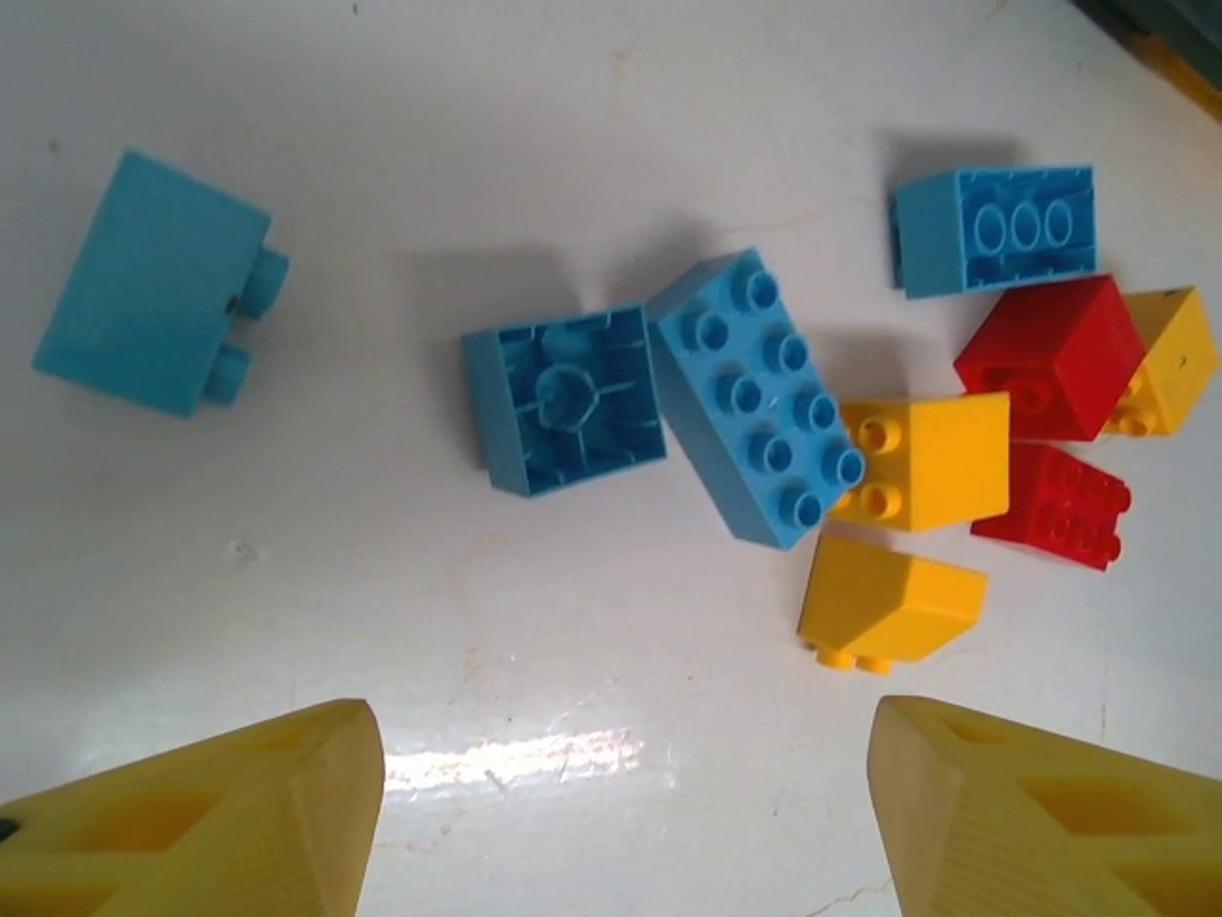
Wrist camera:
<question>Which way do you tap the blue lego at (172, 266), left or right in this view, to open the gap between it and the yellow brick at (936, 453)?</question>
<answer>Left.</answer>
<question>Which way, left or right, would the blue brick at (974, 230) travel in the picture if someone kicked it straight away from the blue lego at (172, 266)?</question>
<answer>Right.</answer>
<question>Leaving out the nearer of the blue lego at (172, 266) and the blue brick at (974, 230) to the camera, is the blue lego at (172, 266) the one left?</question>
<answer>No.</answer>
